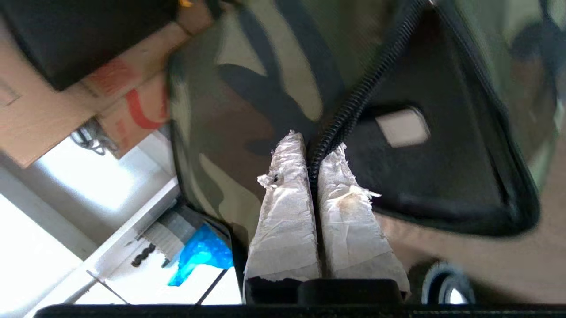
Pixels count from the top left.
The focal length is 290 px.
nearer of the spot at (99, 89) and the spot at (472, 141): The spot at (472, 141)
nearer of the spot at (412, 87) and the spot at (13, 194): The spot at (412, 87)
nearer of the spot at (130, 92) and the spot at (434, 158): The spot at (434, 158)
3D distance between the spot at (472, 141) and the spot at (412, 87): 54 mm
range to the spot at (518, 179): 186 mm
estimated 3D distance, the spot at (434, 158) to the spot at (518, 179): 53 mm
